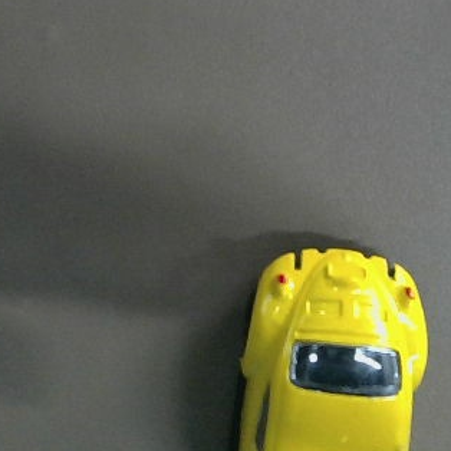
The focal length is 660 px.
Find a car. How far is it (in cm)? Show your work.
Position in the image: (335, 346)
Opposite edges: (239, 385), (411, 410)
Size in pixels = sqrt((411 - 239)^2 + (410 - 385)^2) = 174 px
Real size: about 4.5 cm
Depth = focal length * real size / size in pixels = 660 * 4.5 / 174 = 17.1 cm
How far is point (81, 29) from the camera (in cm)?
16.7
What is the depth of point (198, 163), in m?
0.176
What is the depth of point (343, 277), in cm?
16.6
